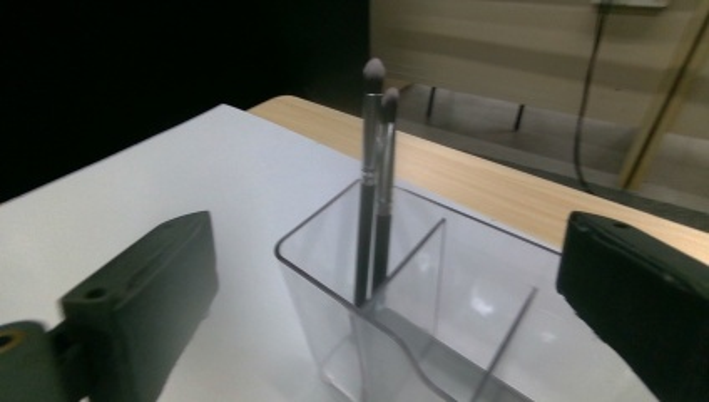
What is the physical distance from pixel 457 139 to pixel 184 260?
166.3 centimetres

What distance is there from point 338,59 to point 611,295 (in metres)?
1.142

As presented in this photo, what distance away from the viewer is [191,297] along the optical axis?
7.4cm

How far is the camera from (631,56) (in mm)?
1033

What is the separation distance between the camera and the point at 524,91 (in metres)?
1.265

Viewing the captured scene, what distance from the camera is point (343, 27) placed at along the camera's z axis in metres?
1.088

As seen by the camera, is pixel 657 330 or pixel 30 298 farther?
pixel 30 298

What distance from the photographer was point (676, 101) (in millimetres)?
1027

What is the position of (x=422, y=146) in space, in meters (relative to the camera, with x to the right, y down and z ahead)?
(0.077, -0.060, 0.409)

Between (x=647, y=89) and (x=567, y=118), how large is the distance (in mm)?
630

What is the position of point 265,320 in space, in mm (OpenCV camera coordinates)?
(-57, 77, 231)

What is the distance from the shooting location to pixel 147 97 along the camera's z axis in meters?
0.688

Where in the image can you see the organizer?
(335,293)

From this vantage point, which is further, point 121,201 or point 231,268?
point 121,201

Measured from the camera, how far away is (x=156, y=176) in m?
0.374

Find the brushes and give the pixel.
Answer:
(368,168)

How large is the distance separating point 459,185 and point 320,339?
0.232 metres

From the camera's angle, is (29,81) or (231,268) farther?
(29,81)

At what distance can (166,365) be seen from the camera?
2.61 inches
